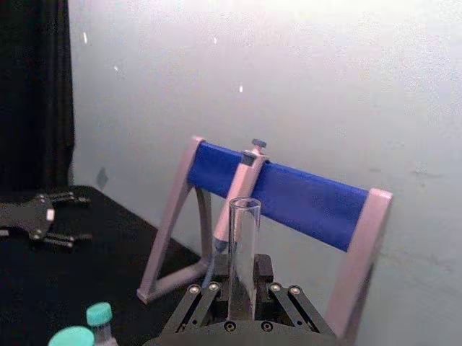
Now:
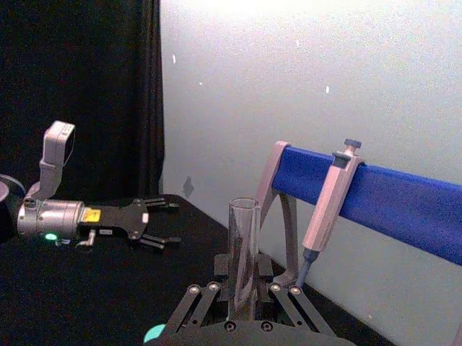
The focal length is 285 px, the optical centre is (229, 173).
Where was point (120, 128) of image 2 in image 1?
[18, 111]
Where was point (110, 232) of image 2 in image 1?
[6, 233]
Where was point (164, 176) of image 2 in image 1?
[74, 166]
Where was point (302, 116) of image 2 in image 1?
[218, 112]
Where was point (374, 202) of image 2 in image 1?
[276, 196]
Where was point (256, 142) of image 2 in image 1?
[174, 134]
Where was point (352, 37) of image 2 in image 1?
[263, 42]
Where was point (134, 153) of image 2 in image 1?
[36, 140]
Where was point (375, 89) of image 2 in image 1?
[281, 92]
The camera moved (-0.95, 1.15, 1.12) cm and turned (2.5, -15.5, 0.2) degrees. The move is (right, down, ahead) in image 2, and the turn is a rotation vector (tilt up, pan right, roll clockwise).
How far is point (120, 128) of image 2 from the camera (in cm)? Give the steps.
In image 1: (18, 111)
Lens distortion: small
Corrected for the turn = (18, 111) rotated by (-2.5, 15.5, -0.2) degrees = (120, 132)
Disparity in y = 132 - 128 = 4 px, too small to triangulate
Depth by eye ~ 101.8 cm
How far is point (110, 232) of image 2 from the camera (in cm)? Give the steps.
In image 1: (6, 233)
Lens distortion: small
Corrected for the turn = (6, 233) rotated by (-2.5, 15.5, -0.2) degrees = (110, 237)
Disparity in y = 237 - 232 = 5 px, too small to triangulate
Depth by eye ~ 43.0 cm
